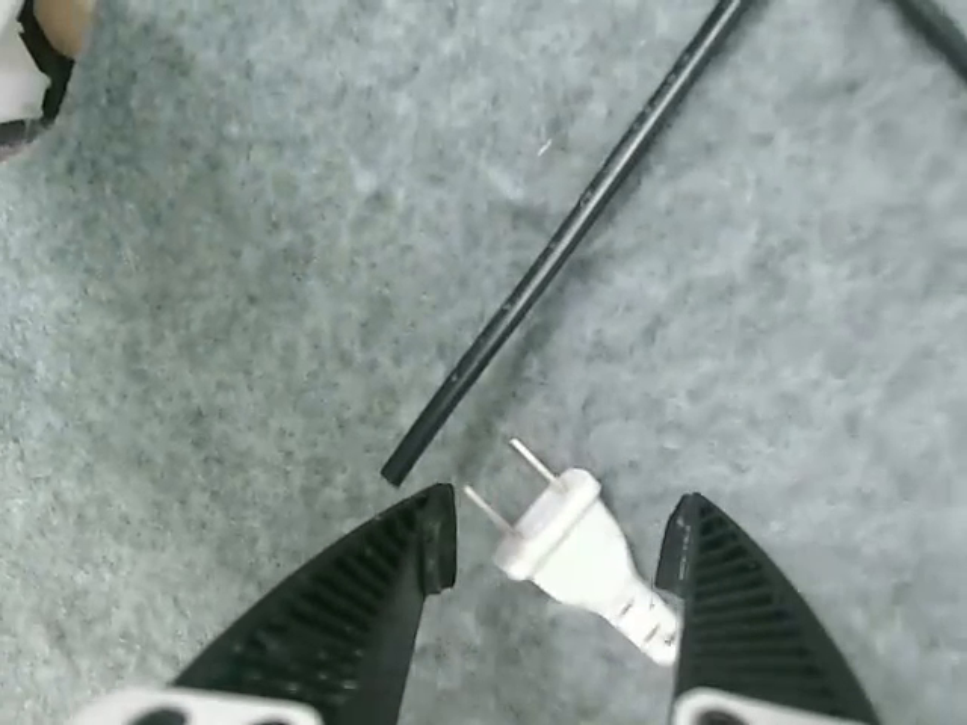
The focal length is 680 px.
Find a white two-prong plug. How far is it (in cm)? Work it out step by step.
Position in the image: (570, 546)
Opposite edges: (555, 599), (608, 507)
Apparent size = √((608 − 555)² + (599 − 507)²) = 106 px
Real size ≈ 2.2 cm
Distance from the camera = focal length × real size / apparent size = 680 × 2.2 / 106 = 14.1 cm
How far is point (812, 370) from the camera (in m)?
0.130
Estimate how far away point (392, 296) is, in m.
0.149
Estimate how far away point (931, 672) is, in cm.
13.8
